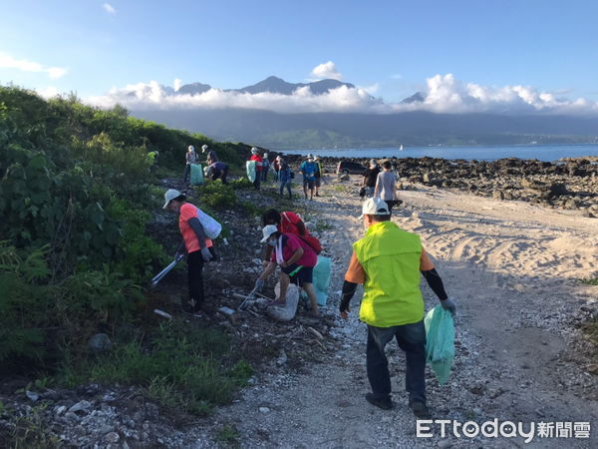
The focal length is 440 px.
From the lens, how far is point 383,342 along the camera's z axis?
388 centimetres

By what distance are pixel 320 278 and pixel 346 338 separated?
1174 mm

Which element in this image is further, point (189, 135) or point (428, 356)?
point (189, 135)

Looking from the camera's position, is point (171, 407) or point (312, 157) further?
point (312, 157)

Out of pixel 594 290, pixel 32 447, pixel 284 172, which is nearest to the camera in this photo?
pixel 32 447

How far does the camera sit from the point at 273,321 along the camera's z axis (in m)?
5.97

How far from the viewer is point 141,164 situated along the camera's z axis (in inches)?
459

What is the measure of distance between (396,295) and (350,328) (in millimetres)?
2607

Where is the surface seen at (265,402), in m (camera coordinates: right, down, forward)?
(-0.31, 1.67, 4.15)

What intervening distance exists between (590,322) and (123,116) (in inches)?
1082

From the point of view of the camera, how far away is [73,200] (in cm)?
552

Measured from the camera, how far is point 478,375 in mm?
4902

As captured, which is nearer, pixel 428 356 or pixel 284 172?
pixel 428 356

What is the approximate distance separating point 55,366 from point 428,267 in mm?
3505

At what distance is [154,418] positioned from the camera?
3381 millimetres

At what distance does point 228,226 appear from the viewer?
10281mm

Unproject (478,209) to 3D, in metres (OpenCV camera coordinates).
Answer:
(6.67, -0.57, 16.36)

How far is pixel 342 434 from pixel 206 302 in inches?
118

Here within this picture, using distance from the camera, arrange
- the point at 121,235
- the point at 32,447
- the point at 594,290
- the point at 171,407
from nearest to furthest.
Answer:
the point at 32,447
the point at 171,407
the point at 121,235
the point at 594,290

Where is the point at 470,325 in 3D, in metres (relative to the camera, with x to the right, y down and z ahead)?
(2.46, 1.45, 6.31)

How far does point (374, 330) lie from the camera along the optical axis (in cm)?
393

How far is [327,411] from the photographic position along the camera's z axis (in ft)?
13.4

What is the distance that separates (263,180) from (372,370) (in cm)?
1832
